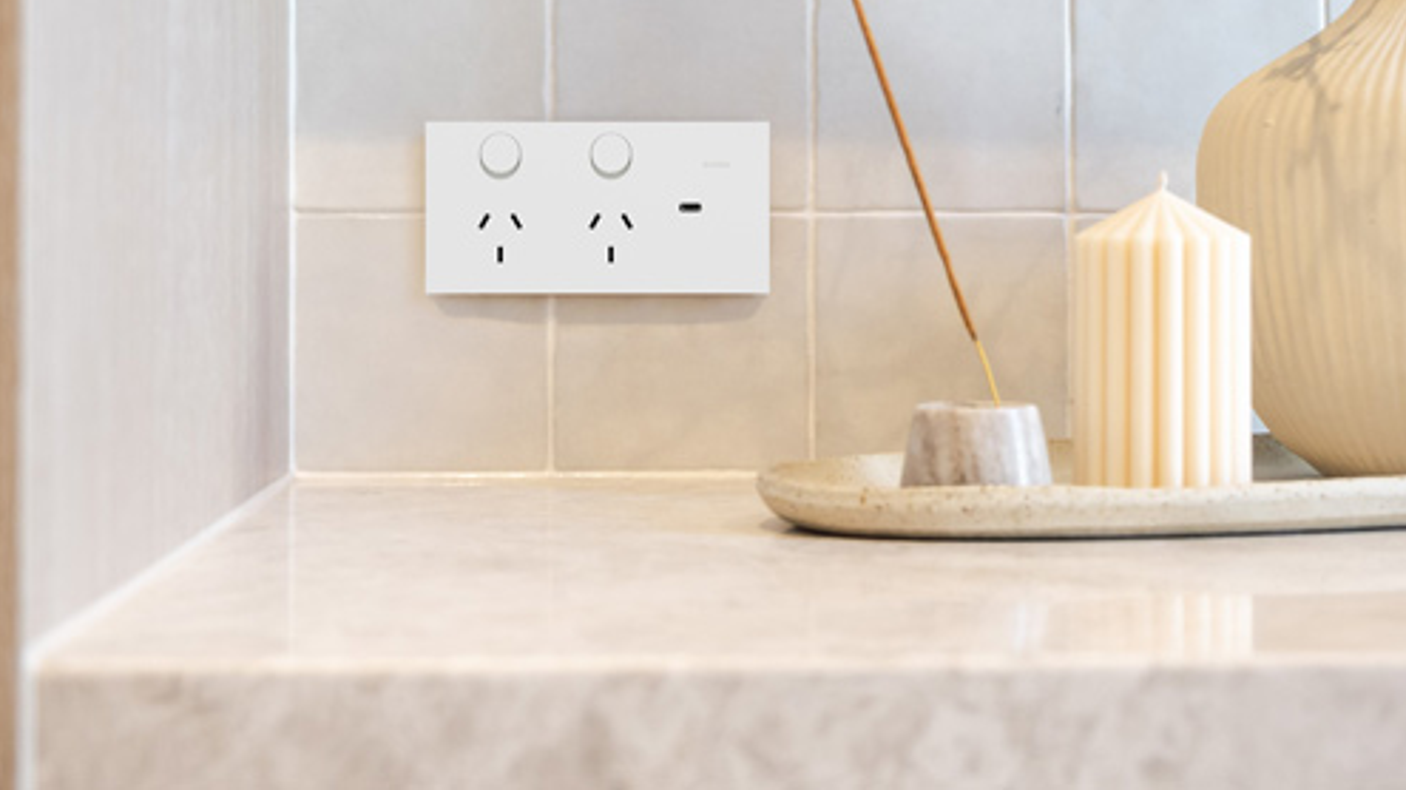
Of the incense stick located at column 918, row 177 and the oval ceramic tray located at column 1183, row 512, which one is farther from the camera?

incense stick

